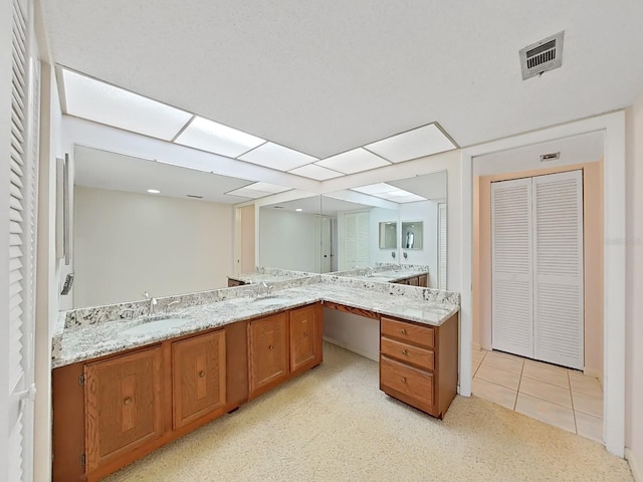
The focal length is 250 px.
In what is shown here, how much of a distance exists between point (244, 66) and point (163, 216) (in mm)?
1592

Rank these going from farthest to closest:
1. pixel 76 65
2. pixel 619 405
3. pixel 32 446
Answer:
pixel 619 405
pixel 76 65
pixel 32 446

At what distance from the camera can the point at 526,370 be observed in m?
2.81

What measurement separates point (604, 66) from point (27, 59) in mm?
2528

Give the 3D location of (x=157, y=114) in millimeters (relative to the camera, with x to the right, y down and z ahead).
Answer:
(-1178, -904, 1821)

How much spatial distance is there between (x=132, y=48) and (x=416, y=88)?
4.92 feet

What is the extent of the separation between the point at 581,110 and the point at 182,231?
3292 millimetres

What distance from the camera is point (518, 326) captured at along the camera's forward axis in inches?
122

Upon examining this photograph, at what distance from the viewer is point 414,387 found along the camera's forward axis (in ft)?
6.78

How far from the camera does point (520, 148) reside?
2.17m

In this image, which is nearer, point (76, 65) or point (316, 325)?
point (76, 65)

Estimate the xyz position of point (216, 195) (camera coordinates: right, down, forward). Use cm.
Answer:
(-113, -49, 272)

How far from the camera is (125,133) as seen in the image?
6.70ft

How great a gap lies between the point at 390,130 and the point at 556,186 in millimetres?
2270

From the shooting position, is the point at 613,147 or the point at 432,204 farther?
the point at 432,204

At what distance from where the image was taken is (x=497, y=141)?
223cm

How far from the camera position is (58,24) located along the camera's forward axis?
107 cm

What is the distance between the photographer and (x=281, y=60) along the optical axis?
4.22 ft

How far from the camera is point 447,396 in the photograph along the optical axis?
7.04 ft

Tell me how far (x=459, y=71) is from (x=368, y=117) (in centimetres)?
66

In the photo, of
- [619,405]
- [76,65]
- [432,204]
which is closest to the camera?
[76,65]

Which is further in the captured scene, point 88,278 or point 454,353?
point 454,353

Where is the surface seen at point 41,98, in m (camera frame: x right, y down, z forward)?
(-1.33, -0.68, 1.21)
